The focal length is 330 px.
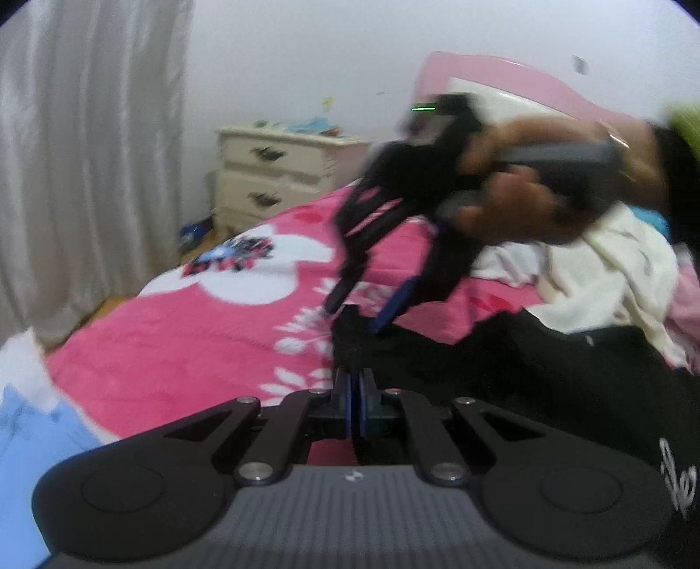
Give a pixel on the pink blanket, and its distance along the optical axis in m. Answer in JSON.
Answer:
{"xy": [174, 342], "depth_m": 0.234}

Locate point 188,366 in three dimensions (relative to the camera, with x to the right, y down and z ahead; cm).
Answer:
(-12.2, 4.9, 21.7)

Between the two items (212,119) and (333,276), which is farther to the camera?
(212,119)

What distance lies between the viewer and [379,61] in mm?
1151

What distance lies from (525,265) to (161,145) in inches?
47.46

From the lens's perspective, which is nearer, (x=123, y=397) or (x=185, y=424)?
(x=185, y=424)

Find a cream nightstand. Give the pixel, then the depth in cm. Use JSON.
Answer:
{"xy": [275, 171], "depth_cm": 115.2}

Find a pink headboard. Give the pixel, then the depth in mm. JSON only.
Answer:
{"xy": [502, 74], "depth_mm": 981}

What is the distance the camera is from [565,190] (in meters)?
0.140

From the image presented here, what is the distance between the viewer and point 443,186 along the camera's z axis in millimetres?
206

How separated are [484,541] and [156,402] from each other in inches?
8.36

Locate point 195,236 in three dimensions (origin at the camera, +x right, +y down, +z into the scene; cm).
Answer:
(-69.4, -28.1, 130.0)

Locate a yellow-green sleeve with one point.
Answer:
(682, 127)

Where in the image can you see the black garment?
(546, 372)

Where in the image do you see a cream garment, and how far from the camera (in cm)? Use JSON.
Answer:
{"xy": [613, 272], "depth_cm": 38.3}

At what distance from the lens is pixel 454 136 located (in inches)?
7.40

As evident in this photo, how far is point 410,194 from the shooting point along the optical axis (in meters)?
0.213

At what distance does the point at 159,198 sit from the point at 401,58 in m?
1.141

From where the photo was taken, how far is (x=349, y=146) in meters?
1.108

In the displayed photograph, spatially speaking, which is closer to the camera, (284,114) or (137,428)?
(137,428)

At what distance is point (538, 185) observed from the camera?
15.0 cm

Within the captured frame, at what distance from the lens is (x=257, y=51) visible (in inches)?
41.57

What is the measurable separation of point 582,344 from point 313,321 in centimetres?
30.7
